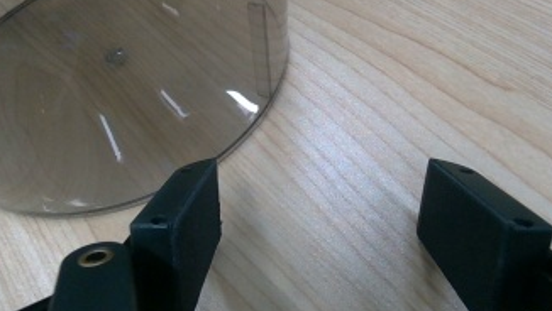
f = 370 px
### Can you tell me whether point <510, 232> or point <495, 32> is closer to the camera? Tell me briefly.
Point <510, 232> is nearer the lens.

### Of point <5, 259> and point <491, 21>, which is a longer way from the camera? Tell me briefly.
Point <491, 21> is further.

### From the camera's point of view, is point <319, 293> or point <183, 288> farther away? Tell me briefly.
Point <319, 293> lies farther out.

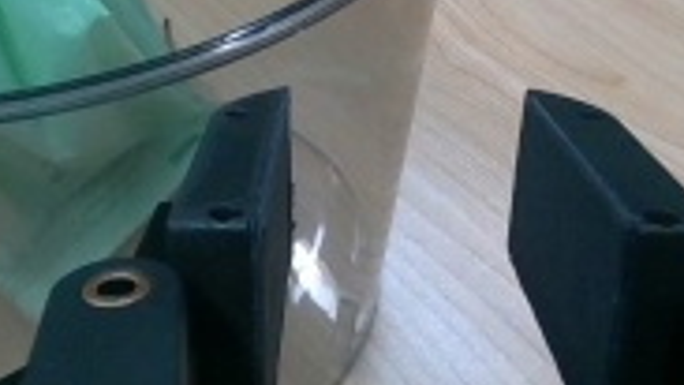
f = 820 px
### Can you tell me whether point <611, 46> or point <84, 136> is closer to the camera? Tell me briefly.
Point <84, 136> is nearer the lens.

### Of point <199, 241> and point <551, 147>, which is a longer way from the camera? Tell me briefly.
Point <551, 147> is further.

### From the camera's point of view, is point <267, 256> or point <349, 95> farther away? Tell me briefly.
Point <349, 95> lies farther out.

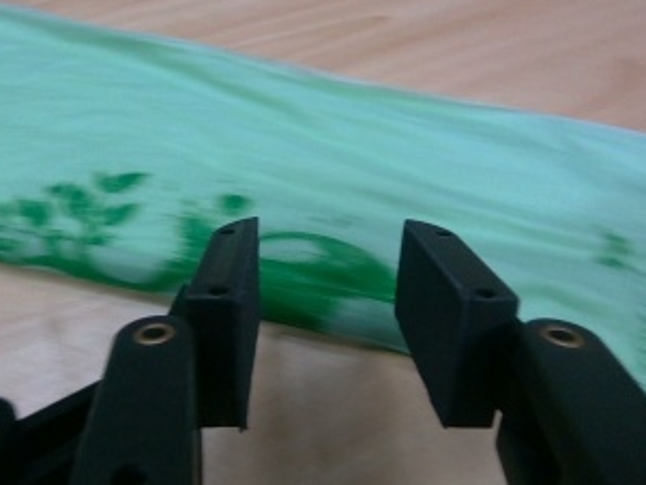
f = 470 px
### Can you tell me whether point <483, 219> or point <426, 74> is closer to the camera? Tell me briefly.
Point <483, 219> is nearer the lens.

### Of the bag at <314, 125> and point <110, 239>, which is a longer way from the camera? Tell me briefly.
The bag at <314, 125> is further.

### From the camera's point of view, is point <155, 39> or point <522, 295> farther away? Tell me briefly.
Point <155, 39> lies farther out.

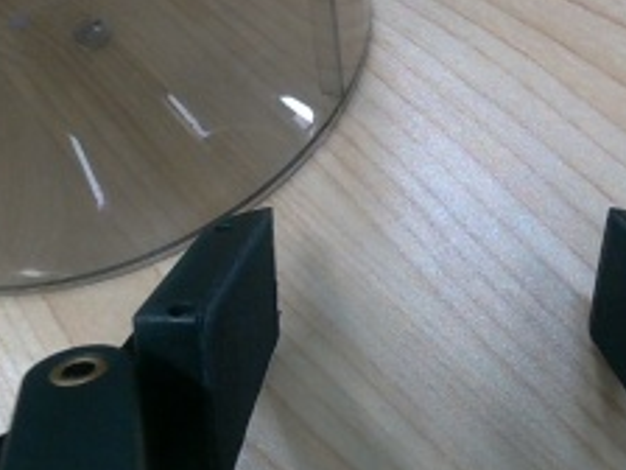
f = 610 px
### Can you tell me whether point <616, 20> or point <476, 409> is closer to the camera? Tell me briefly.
Point <476, 409> is nearer the lens.

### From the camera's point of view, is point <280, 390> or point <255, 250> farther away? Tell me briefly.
Point <280, 390> lies farther out.

